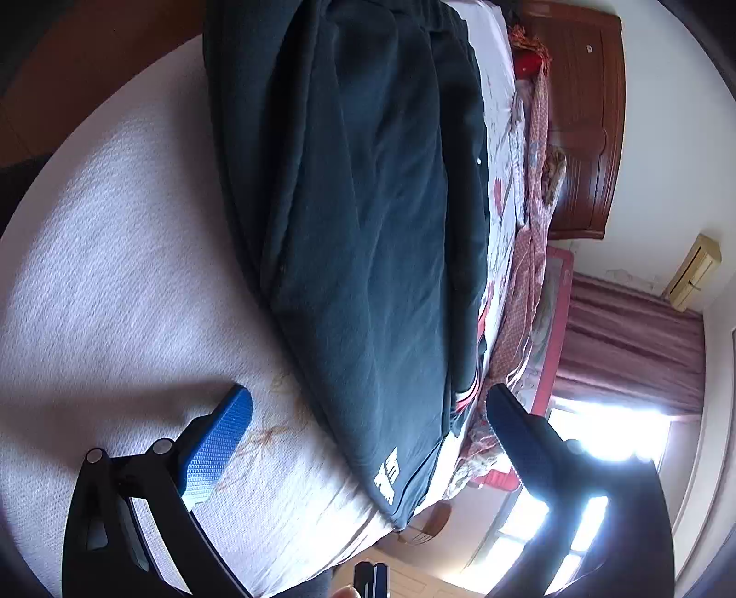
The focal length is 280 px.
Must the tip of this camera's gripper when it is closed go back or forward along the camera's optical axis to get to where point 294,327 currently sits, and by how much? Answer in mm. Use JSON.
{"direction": "back", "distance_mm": 31}

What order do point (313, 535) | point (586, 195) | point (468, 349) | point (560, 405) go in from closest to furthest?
1. point (313, 535)
2. point (468, 349)
3. point (586, 195)
4. point (560, 405)

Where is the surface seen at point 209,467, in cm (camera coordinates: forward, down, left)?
(6.9, 5.0, 5.0)

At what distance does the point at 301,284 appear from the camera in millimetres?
91

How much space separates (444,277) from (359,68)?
7.69 inches

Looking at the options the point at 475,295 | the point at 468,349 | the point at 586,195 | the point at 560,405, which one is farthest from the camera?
the point at 560,405

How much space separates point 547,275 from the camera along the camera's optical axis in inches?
71.08

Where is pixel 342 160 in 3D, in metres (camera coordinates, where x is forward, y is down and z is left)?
(0.089, -0.052, 0.009)

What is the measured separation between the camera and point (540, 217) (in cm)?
100.7

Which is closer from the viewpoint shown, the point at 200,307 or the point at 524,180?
the point at 200,307

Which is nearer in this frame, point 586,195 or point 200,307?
point 200,307

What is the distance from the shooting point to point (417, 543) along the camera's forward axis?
1.712m

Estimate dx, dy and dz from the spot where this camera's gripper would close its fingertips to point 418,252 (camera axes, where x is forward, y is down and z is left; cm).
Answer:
(6.8, -7.6, -3.7)

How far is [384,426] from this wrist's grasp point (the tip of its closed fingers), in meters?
0.111

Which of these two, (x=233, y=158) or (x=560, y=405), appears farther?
(x=560, y=405)

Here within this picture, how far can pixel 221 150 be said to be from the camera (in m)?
0.075

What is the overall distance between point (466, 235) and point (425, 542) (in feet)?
8.256

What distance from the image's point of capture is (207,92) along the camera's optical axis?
0.061 m

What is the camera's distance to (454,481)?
3.495 ft

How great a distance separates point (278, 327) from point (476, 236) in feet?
0.629

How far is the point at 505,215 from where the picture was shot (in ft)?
2.106

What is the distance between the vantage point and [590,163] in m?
1.221

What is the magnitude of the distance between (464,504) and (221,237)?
247.8 centimetres

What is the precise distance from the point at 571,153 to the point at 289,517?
6.832 ft

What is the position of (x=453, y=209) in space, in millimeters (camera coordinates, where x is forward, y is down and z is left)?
(215, -83, -70)

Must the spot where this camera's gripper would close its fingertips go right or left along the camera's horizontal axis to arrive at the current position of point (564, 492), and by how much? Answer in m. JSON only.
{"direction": "right", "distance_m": 0.051}

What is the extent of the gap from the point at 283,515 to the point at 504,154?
75.2 centimetres
